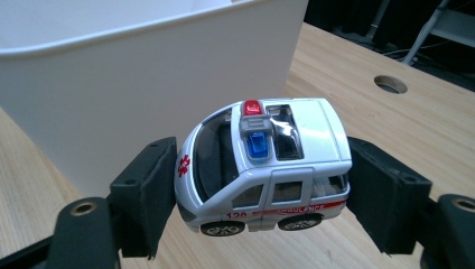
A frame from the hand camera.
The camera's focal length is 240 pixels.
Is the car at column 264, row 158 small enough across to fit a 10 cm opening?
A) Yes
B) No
A) Yes
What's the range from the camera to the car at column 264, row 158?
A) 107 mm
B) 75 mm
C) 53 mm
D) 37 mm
B) 75 mm
